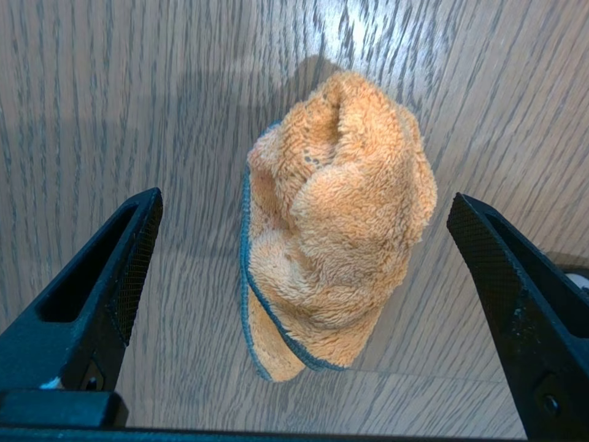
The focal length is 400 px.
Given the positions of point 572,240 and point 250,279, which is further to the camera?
point 572,240

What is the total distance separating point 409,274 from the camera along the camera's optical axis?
241 mm

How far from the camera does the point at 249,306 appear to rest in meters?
0.208

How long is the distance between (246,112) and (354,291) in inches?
3.80

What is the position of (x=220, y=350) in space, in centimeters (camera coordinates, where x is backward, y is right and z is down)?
(-25.6, -4.9, 8.5)

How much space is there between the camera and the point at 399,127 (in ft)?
0.490

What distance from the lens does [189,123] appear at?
0.187 meters

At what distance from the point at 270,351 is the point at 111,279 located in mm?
148

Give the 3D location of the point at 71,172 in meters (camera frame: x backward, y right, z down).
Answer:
(-0.192, -0.112, -0.024)

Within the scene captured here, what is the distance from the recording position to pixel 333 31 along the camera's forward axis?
6.82 inches

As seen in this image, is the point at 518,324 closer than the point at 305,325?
Yes

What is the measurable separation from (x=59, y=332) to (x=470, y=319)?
25.0 centimetres

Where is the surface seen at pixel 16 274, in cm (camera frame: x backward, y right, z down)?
(-21.7, -15.9, 3.1)

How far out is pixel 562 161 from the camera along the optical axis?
20.7 centimetres

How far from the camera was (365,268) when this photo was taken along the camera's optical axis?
0.159m

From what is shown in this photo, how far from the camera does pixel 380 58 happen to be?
0.179 metres

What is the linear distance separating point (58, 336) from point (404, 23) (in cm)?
17.5

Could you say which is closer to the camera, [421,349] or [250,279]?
[250,279]

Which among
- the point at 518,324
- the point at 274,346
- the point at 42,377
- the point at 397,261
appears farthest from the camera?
the point at 274,346

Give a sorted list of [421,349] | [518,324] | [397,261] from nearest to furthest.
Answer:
[518,324]
[397,261]
[421,349]

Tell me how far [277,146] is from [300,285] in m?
0.059

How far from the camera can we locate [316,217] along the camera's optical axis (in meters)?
0.154

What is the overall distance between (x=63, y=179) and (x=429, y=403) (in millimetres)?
286
